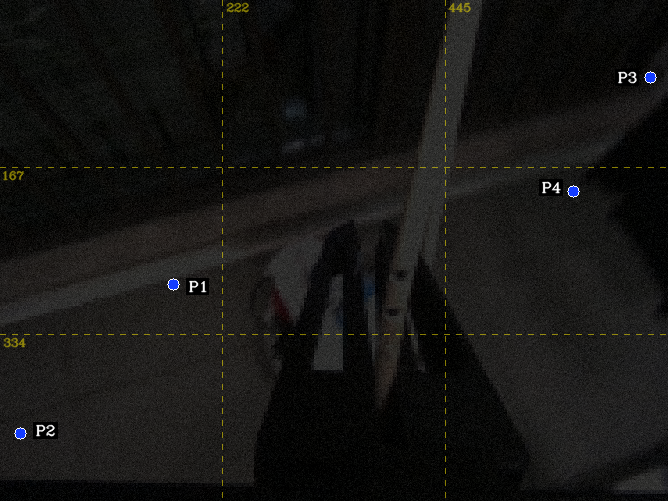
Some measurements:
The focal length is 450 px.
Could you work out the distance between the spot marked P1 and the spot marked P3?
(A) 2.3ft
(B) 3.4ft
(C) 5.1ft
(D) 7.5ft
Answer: (C) 5.1ft
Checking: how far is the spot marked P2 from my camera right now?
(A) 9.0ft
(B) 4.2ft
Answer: (B) 4.2ft
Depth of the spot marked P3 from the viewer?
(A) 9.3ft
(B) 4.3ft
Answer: (B) 4.3ft
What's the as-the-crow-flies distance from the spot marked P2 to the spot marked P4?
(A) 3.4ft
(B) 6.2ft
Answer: (B) 6.2ft
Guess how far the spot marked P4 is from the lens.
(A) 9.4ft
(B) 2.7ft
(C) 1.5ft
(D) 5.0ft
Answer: (D) 5.0ft
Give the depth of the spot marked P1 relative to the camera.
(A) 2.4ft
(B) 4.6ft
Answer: (B) 4.6ft
